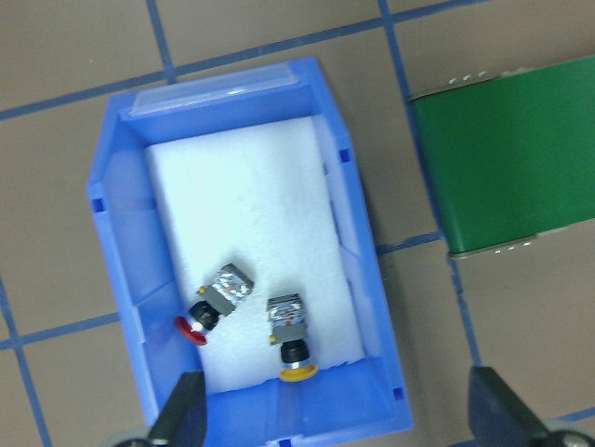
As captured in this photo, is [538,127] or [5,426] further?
[5,426]

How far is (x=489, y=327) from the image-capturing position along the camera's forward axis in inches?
18.65

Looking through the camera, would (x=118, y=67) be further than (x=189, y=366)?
Yes

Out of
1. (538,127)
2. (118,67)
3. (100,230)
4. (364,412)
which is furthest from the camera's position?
(118,67)

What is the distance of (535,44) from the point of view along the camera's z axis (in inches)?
18.34

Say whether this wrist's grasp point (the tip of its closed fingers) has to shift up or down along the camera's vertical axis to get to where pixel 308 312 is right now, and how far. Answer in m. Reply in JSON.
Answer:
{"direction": "down", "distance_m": 0.031}

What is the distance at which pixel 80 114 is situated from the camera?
1.485 ft

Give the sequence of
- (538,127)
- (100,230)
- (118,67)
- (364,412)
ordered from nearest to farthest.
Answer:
(100,230) → (364,412) → (538,127) → (118,67)

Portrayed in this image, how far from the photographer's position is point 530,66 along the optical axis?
0.47 m

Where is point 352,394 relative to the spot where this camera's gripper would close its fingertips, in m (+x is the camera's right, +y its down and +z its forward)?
(0.035, 0.094, 0.227)

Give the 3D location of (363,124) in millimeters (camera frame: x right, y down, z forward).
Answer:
(68, -108, 462)

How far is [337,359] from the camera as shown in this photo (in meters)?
0.44

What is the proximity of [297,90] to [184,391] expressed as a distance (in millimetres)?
318

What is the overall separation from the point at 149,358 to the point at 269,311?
120 millimetres

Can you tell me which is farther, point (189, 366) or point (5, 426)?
point (5, 426)

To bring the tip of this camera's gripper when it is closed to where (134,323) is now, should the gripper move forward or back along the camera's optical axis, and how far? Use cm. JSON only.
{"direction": "forward", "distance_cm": 16.6}

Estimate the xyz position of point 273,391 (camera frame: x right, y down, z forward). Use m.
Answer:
(-0.025, 0.162, 0.421)

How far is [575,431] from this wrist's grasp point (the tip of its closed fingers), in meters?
0.08

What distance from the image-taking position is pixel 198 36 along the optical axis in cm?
45.4

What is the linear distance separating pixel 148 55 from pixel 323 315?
0.33m

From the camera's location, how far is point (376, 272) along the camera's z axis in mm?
328

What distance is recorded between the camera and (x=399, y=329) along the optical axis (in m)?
0.47

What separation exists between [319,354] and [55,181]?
33.0 cm

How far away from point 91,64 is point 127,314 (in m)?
0.28

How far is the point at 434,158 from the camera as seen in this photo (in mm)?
401

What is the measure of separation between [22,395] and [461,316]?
481mm

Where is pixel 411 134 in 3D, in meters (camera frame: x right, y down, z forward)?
(0.120, -0.098, 0.464)
